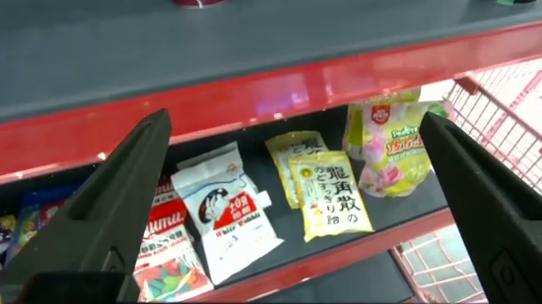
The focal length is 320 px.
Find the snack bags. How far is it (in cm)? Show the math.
Location: (328, 190)
Edges: (298, 198), (357, 186)
Size in the image = √((357 - 298)² + (198 - 186)²) = 60 px
Actual size ≈ 12.6 cm
Distance from the camera = focal length × actual size / size in the image = 320 × 12.6 / 60 = 67.2 cm
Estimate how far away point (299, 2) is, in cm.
35.6
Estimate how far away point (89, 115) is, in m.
0.232
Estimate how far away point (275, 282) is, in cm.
57.8
